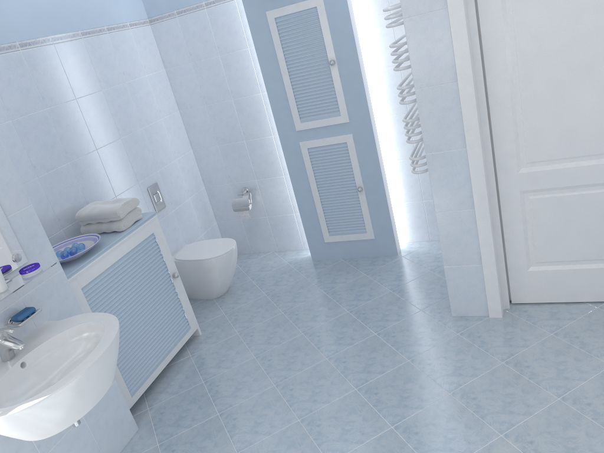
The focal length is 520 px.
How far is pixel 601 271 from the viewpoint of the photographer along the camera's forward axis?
2.76 metres

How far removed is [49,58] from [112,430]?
216 centimetres

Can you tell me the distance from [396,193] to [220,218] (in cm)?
157

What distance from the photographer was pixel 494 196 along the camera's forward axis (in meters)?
2.73

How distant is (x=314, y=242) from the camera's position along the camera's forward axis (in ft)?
13.5

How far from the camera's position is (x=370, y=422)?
2459 mm

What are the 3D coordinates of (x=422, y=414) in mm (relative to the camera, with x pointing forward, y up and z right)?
(2423, -873, 559)

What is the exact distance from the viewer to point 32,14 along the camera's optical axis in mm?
3024

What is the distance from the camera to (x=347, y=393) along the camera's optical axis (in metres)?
2.68

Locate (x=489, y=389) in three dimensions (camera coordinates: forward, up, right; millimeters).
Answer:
(2467, -766, 883)

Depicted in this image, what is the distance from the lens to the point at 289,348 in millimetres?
3170

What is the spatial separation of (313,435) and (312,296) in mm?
1288

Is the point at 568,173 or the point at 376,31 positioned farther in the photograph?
the point at 376,31

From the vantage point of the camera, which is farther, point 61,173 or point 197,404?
point 61,173

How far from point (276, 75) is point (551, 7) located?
71.8 inches

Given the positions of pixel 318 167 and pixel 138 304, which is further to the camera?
pixel 318 167

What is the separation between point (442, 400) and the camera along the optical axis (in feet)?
8.12

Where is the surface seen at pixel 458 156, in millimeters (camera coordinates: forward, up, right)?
(2635, 355, 789)

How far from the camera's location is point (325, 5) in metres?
3.31

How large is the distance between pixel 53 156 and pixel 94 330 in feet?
4.33

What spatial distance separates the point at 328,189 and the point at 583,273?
1768 mm

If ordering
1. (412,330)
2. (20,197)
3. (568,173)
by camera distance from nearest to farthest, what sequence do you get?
(20,197) → (568,173) → (412,330)

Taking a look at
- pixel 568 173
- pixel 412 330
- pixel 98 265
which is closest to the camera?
pixel 568 173
